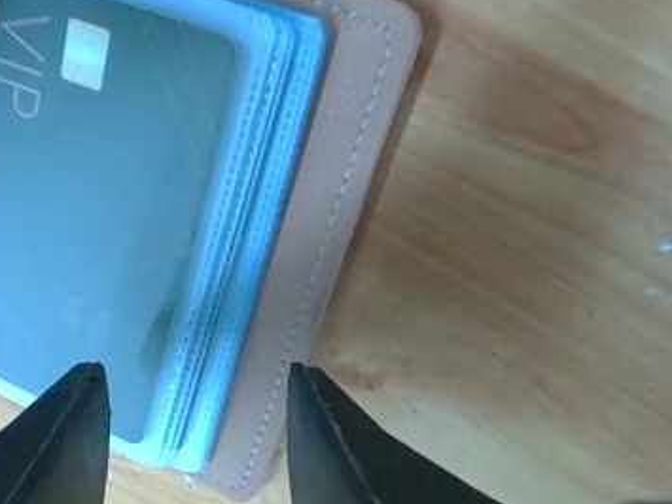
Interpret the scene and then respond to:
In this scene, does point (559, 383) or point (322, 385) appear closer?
point (322, 385)

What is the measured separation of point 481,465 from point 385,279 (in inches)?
1.59

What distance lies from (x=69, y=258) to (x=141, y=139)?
3.0 centimetres

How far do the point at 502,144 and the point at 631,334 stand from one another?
0.04m

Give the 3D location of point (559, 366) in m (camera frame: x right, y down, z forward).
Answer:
(0.038, 0.020, 0.148)

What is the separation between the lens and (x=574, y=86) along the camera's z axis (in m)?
0.13

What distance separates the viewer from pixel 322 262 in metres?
0.15

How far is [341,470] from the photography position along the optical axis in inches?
3.69

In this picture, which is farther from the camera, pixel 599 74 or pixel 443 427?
pixel 443 427

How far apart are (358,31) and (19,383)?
101 mm

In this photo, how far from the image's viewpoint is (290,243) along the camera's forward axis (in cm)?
15.3

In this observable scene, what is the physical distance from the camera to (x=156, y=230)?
0.15 metres

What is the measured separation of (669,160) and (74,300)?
4.20 inches

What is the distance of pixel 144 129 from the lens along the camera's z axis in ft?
0.46

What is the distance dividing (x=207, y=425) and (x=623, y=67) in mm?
99

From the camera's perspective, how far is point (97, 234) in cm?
15.0

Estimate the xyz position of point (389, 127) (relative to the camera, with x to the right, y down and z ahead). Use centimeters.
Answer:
(0.8, -2.1, 14.1)

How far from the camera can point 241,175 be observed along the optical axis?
0.460 feet

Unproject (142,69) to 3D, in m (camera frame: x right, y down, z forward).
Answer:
(-0.033, -0.031, 0.136)

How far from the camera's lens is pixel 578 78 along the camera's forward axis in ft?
0.43

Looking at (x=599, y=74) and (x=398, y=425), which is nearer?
(x=599, y=74)
